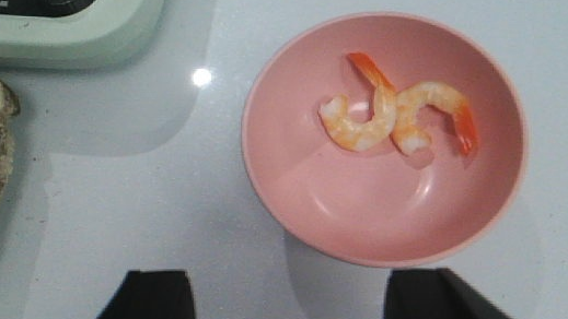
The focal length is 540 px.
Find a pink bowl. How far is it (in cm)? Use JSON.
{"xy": [379, 208], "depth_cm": 29.3}
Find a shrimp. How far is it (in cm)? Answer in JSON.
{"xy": [354, 134], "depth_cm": 30.0}
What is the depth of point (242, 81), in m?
0.342
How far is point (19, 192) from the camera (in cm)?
32.7
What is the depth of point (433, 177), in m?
0.296
